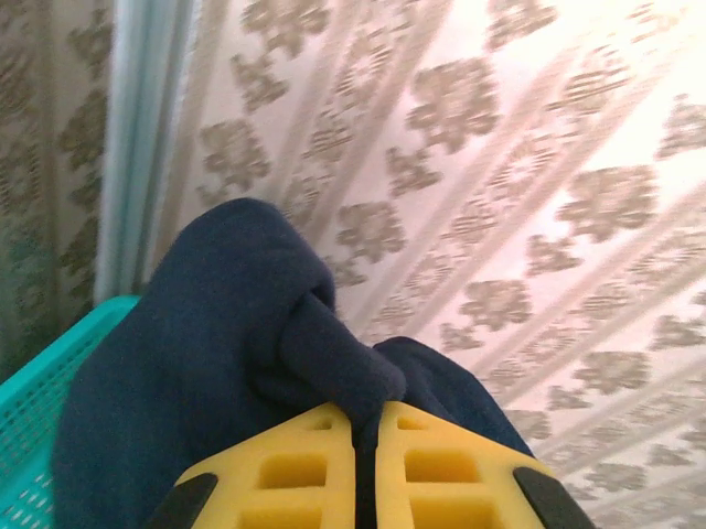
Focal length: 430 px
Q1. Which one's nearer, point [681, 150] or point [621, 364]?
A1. point [681, 150]

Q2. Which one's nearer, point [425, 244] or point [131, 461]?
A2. point [131, 461]

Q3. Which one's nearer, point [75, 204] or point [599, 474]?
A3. point [75, 204]

